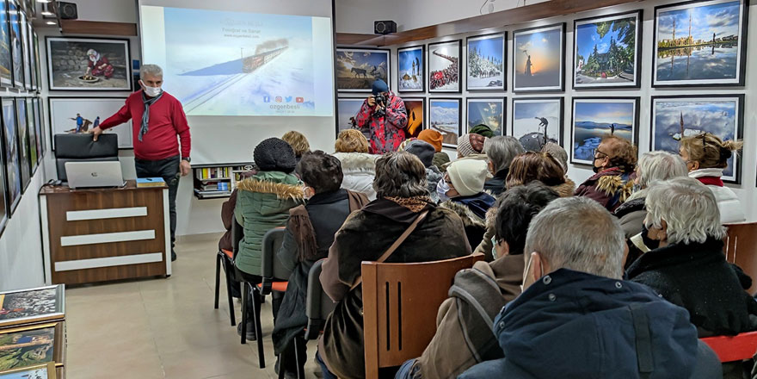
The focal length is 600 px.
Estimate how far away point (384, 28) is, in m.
8.250
